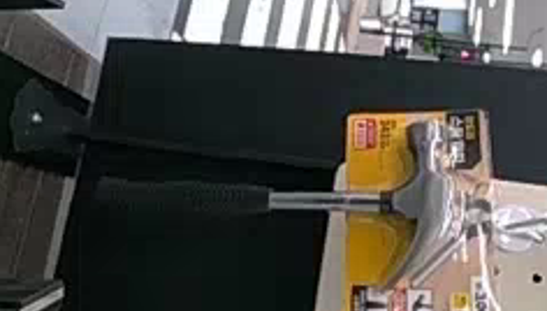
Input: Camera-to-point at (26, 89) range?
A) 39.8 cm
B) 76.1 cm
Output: A)
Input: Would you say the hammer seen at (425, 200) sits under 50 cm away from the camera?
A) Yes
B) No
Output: A)
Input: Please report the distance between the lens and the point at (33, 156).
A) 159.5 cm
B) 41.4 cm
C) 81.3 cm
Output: B)
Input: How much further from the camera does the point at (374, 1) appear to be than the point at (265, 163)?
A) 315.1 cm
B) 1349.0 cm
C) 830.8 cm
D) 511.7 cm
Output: D)
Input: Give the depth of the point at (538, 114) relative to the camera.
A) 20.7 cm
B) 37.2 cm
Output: B)
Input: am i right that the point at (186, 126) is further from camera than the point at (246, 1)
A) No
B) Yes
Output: A)
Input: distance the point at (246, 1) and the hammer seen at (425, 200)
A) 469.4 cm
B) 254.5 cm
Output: B)
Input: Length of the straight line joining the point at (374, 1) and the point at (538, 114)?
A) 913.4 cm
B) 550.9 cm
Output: B)
